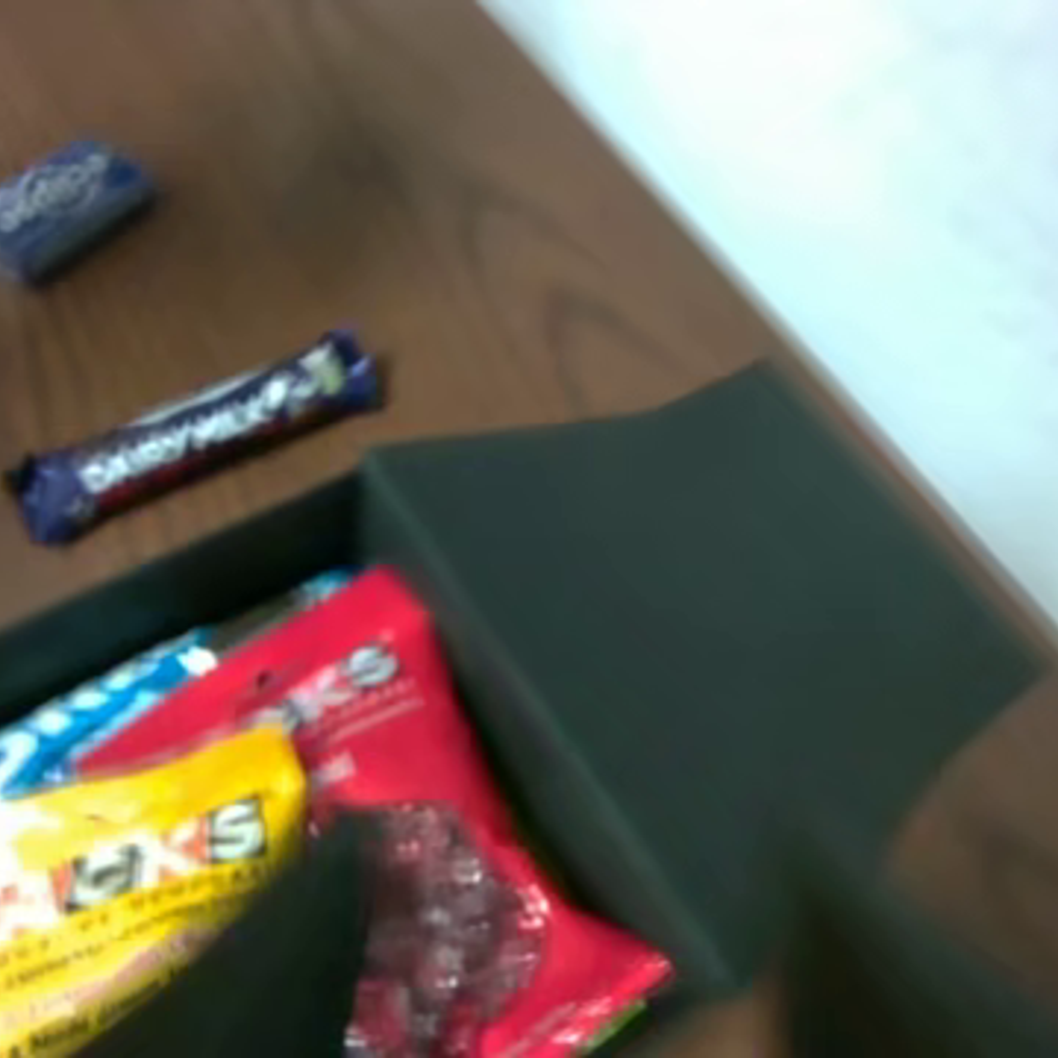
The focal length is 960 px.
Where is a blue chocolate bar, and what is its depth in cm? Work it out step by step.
Position in the image: (66, 204)
Edges: (27, 169), (84, 251)
Apparent size = sqrt((84 - 27)^2 + (251 - 169)^2) = 100 px
Physical size: about 4.4 cm
Depth = focal length * physical size / apparent size = 960 * 4.4 / 100 = 42.2 cm
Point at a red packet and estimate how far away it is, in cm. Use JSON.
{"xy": [501, 974], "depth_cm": 27.2}
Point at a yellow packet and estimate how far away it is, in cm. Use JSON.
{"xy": [45, 897], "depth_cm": 24.4}
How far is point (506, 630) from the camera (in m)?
0.302
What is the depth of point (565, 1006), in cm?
27.3
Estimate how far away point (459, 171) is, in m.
0.517
